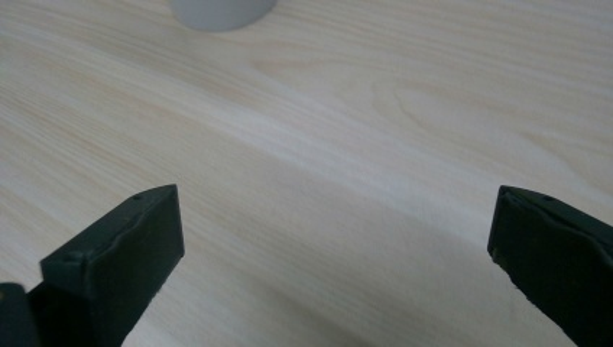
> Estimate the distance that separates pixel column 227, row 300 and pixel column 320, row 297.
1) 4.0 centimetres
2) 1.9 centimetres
1)
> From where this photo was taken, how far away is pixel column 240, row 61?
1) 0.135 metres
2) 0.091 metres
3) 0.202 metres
3)
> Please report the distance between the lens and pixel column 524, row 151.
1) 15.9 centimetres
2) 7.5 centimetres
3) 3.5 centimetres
1)
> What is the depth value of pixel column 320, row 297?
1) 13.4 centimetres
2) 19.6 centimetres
1)
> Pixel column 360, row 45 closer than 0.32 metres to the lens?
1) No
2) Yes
2)
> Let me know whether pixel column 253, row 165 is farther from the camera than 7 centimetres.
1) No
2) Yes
2)
